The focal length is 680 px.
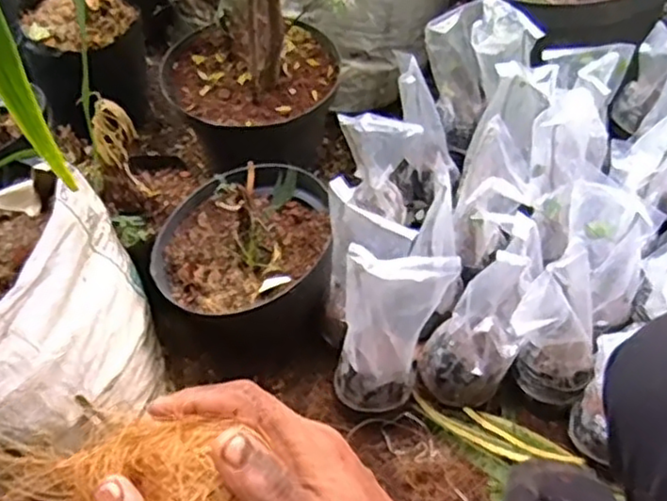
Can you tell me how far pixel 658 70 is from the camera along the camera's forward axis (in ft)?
3.295

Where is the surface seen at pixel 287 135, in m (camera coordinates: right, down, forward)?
(-0.075, -0.190, 1.121)

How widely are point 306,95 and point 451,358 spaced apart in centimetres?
47.9

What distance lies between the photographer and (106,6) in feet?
3.864

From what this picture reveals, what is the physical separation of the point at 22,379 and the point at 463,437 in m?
0.492

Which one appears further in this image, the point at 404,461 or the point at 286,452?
the point at 404,461

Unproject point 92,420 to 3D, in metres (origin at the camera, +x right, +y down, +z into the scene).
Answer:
(-0.267, 0.189, 0.757)

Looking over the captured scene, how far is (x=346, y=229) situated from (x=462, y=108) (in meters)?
0.389

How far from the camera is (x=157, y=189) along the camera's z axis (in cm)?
96.2

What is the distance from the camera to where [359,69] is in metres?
1.204

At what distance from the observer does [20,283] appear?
0.685 meters

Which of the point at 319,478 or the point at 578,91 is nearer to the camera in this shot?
the point at 319,478

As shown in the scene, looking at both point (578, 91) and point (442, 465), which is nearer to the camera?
point (442, 465)

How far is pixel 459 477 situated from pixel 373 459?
0.101 metres

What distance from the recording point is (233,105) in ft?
3.390

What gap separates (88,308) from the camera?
2.526 ft

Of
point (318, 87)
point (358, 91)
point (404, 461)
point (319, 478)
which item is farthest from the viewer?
point (358, 91)

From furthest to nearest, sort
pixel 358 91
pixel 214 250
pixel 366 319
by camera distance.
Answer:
pixel 358 91, pixel 214 250, pixel 366 319

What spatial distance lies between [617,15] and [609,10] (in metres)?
0.015

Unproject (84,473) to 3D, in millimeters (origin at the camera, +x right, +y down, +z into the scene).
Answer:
(-110, 98, 299)

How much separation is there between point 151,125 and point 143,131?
17 mm

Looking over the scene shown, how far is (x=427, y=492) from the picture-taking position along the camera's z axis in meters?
0.762

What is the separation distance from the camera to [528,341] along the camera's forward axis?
76.5cm
